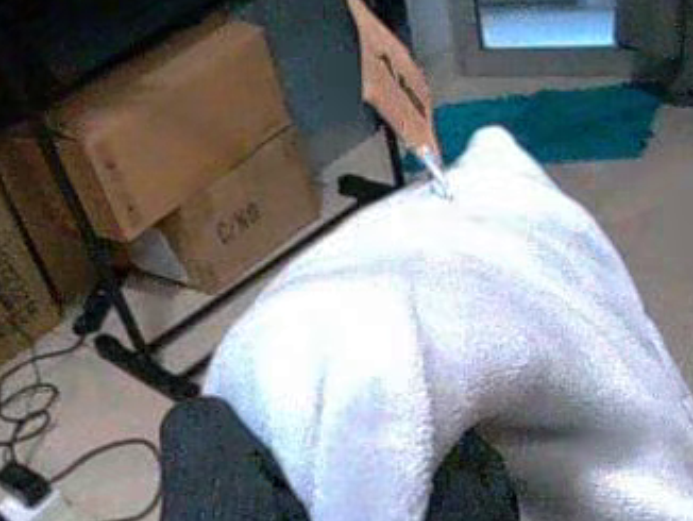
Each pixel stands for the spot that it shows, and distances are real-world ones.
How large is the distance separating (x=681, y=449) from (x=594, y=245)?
0.192 ft

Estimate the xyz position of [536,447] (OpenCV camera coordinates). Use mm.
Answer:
(21, 21, 97)

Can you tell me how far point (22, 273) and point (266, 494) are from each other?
1602mm

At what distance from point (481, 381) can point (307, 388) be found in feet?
0.06

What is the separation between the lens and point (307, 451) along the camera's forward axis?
6.9 centimetres

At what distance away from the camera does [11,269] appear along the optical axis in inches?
60.53

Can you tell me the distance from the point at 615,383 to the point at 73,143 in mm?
1355

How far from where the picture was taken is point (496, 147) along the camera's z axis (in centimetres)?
19.2

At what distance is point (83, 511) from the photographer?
1.18 meters

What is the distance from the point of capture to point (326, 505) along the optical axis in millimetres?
66

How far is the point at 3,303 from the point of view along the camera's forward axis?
60.34 inches

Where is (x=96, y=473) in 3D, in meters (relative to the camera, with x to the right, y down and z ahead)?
(-0.372, 0.318, 1.237)

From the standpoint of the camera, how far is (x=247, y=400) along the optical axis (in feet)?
0.25

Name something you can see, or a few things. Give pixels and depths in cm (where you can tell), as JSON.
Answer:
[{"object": "tan tag", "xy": [390, 77]}, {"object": "white pillow", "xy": [577, 426], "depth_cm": 9.9}]

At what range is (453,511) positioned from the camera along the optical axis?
6.6cm
